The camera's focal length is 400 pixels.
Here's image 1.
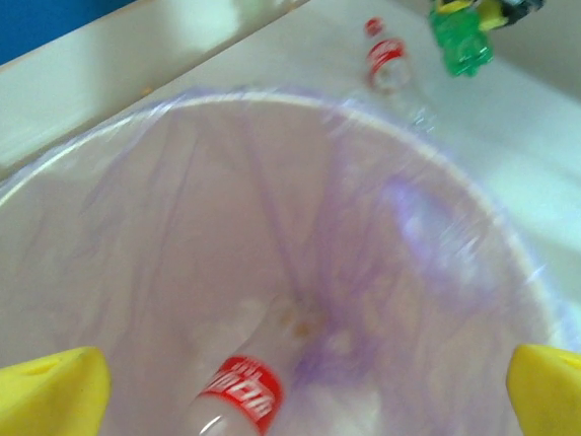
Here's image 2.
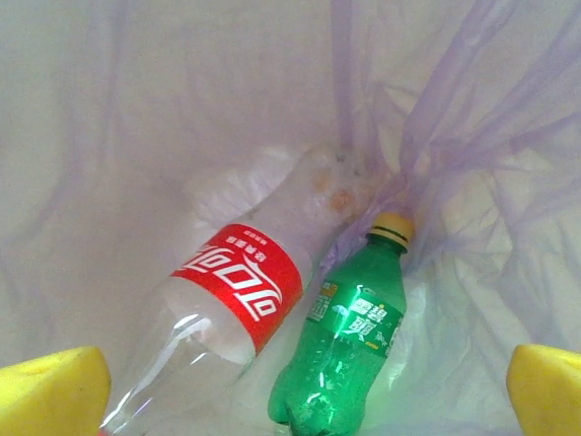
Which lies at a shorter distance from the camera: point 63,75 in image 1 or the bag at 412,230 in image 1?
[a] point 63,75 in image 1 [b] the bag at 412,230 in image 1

b

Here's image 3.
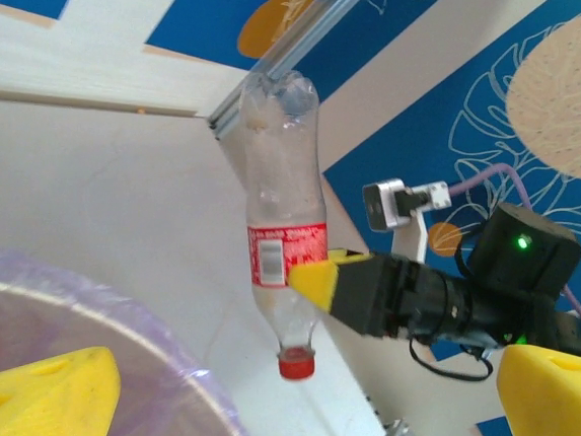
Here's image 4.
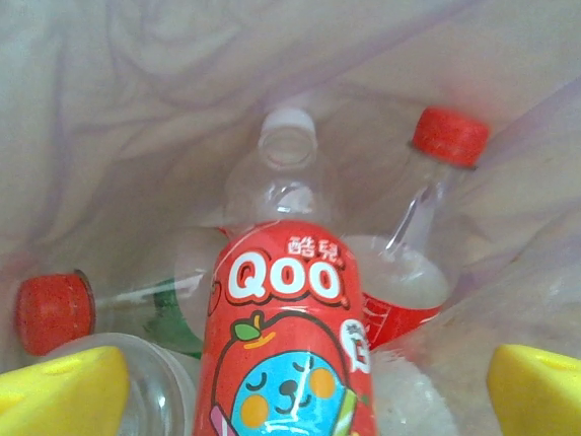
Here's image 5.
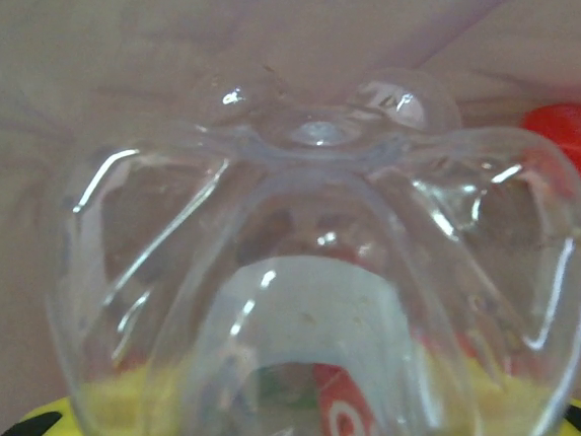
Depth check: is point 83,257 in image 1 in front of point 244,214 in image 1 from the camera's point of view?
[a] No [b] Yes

b

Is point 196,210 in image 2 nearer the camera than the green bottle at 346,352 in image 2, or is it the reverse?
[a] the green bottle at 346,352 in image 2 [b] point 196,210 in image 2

a

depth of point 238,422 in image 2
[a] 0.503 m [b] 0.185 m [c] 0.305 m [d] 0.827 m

c

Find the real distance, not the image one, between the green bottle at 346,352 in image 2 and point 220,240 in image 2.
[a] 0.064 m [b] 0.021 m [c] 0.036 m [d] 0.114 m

d

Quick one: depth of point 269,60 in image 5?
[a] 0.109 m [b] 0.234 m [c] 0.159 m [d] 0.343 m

d

